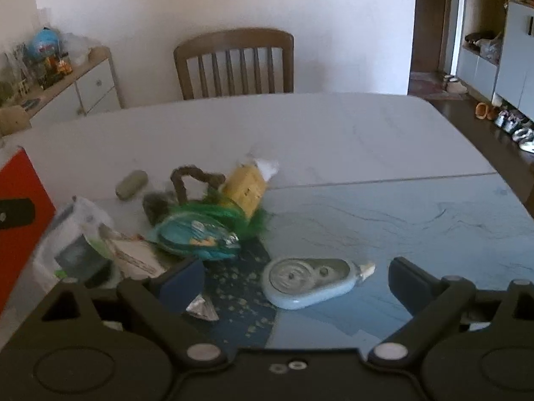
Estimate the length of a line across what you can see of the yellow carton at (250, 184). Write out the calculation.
Actual size ≈ 4.1 cm
Edges: (230, 173), (264, 192)
Apparent size = √((264 - 230)² + (192 - 173)²) = 39 px
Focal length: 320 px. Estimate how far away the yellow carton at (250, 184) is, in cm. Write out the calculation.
Distance from the camera = focal length × actual size / apparent size = 320 × 4.1 / 39 = 33.6 cm
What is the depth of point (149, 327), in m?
0.062
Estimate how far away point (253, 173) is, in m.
0.335
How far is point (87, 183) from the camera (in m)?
0.397
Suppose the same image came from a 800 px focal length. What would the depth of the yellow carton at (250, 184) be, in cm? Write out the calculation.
Distance from the camera = focal length × actual size / apparent size = 800 × 4.1 / 39 = 84.1 cm
